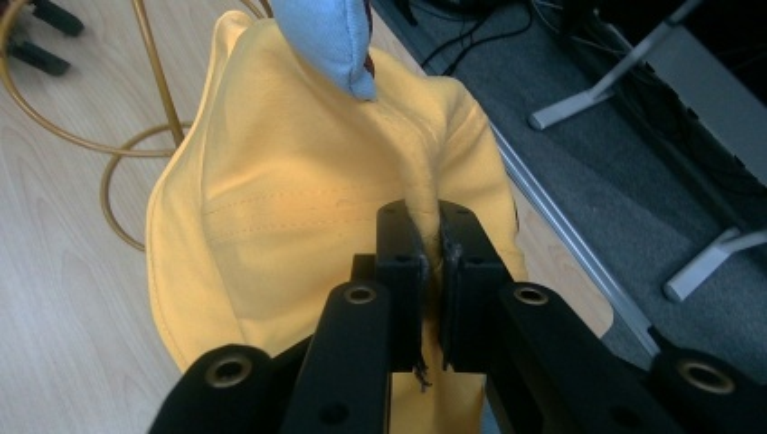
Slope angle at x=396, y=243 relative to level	46 degrees
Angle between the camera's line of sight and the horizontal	61 degrees
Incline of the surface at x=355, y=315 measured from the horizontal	47 degrees
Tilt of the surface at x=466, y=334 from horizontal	43 degrees
